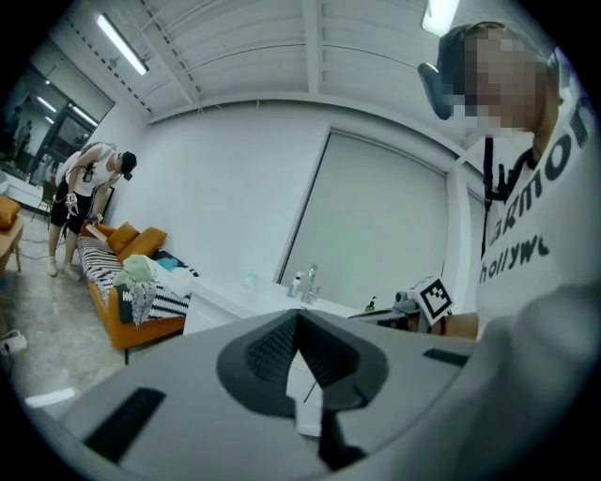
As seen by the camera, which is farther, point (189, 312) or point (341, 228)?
point (341, 228)

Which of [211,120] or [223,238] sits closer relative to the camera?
[223,238]

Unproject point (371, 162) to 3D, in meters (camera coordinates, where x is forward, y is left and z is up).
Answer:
(1.282, -0.764, 0.825)

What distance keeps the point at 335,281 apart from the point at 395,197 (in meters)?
1.001

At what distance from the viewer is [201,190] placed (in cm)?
117.1

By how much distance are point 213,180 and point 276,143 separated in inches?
27.69

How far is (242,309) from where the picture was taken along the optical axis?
47.7 cm

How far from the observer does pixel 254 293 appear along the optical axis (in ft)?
2.521

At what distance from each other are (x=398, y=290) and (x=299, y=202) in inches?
45.35

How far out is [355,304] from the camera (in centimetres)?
107.6

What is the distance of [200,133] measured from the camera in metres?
1.351

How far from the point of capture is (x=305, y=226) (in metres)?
1.216

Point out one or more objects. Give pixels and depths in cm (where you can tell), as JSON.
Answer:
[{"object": "white cabinet", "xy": [207, 316], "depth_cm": 50.9}, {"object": "orange sofa", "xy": [153, 331]}]

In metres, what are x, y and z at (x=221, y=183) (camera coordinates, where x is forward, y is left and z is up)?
(1.162, 0.715, 0.525)

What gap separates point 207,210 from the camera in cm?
112.3

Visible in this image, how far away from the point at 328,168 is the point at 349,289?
1148 mm

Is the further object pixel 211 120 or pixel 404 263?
pixel 211 120

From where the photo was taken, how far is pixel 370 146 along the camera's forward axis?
1319 mm
